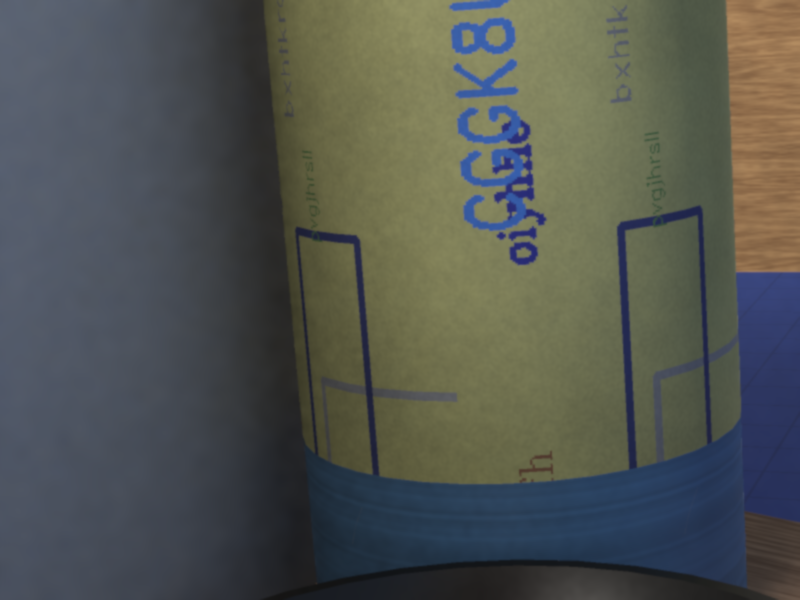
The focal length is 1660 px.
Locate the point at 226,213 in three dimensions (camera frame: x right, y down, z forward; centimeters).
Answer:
(-3.4, -1.7, 32.4)

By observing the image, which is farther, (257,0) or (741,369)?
(741,369)

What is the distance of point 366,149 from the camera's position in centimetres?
29.1

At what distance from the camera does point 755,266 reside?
1.485m

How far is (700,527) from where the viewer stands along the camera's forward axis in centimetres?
30.9

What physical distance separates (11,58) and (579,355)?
0.108 m

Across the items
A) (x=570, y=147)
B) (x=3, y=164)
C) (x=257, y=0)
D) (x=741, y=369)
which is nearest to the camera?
(x=3, y=164)

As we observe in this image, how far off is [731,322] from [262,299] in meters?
0.094

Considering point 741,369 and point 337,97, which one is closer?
point 337,97

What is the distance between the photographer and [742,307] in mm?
607

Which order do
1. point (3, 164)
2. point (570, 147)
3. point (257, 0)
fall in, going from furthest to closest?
point (257, 0) → point (570, 147) → point (3, 164)

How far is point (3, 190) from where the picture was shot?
0.828 ft

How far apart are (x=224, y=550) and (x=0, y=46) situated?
0.115 metres

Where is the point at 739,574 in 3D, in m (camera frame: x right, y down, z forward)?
(0.066, 0.054, 0.325)

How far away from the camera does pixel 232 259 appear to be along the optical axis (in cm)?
32.6

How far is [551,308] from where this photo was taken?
0.288 metres

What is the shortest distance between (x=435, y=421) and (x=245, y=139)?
0.075 meters

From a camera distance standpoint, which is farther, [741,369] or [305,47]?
[741,369]

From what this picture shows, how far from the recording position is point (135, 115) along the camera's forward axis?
11.43 inches

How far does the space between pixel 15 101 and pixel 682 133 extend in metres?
0.115

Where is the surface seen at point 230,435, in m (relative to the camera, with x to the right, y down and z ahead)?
(-0.033, 0.026, 0.325)

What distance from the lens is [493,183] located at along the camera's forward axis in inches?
11.18
